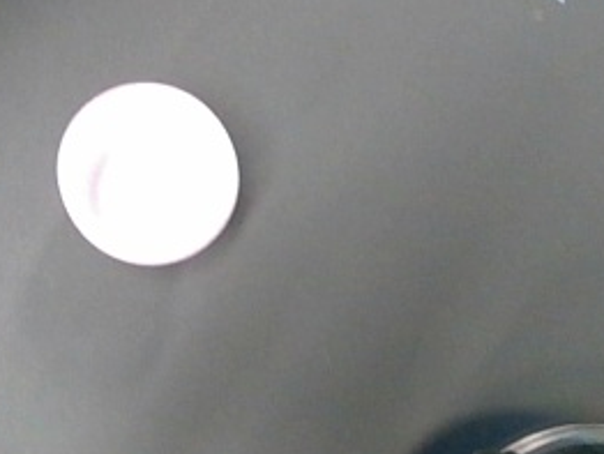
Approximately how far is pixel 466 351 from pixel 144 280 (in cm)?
17.8

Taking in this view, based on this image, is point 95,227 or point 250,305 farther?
point 250,305

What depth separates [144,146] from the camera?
0.405 metres

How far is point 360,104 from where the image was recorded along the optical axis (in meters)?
0.489

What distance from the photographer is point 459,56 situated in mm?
502

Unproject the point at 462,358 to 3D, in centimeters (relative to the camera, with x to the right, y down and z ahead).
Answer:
(8.6, 7.1, 49.2)

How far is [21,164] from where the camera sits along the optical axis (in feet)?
1.471

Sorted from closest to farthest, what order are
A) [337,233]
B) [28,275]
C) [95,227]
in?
[95,227]
[28,275]
[337,233]

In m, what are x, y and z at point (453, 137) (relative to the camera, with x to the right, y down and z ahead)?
(0.084, -0.050, 0.499)

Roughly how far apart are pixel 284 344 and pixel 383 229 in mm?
82

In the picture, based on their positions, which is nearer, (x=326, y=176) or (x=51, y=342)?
(x=51, y=342)

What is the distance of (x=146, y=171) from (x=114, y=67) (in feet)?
0.273

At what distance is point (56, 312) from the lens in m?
0.448

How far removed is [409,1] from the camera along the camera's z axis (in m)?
0.498

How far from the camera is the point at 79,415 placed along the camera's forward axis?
448mm

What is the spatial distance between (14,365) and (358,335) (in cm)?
17.7

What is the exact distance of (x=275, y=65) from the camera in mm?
479

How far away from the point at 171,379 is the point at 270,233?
9.0cm

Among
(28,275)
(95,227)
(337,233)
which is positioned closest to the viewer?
(95,227)

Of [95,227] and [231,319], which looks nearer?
[95,227]

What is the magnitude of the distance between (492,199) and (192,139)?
0.609 feet

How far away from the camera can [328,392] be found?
0.475 m

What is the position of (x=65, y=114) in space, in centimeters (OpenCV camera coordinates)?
(-12.2, -5.8, 45.4)
